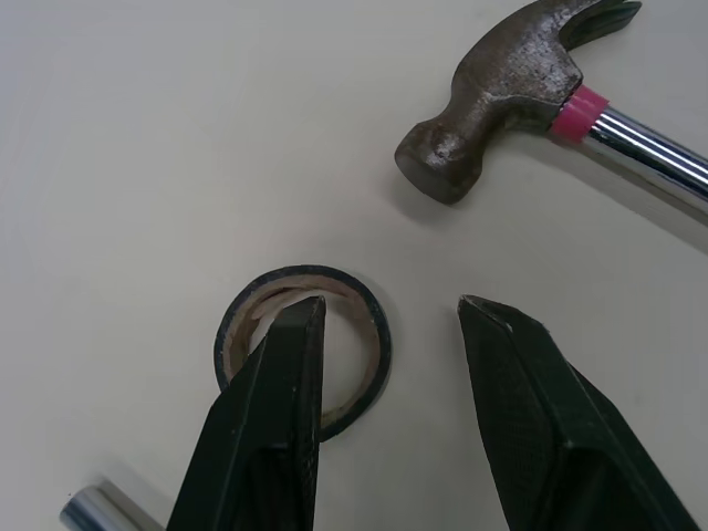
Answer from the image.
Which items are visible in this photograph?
A claw hammer, a roll of dark tape, part of a metallic cylindrical object and two black gripper fingers are visible.
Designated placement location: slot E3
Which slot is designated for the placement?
Slot E3.
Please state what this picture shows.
The picture shows a robotic gripper positioned above a pale surface on which a hammer, a roll of tape and a partly visible metallic cylinder are lying.
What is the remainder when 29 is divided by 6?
The remainder is 5.
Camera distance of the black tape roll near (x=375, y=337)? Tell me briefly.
10 cm or so.
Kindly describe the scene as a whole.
Two black gripper fingers extend from the bottom of the view over a plain, light-coloured surface. A claw hammer with a shiny metal handle and a pinkish-red band lies at the upper right, while a nearly used-up roll of dark tape lies partly behind the left finger. The end of a silver cylindrical object is visible at the lower left.
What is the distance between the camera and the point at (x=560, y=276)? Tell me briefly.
Roughly 10 cm.
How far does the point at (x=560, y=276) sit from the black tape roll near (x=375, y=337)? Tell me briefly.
Close to 5 cm.
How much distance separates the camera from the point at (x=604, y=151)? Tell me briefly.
It's roughly 10 cm from the lens.
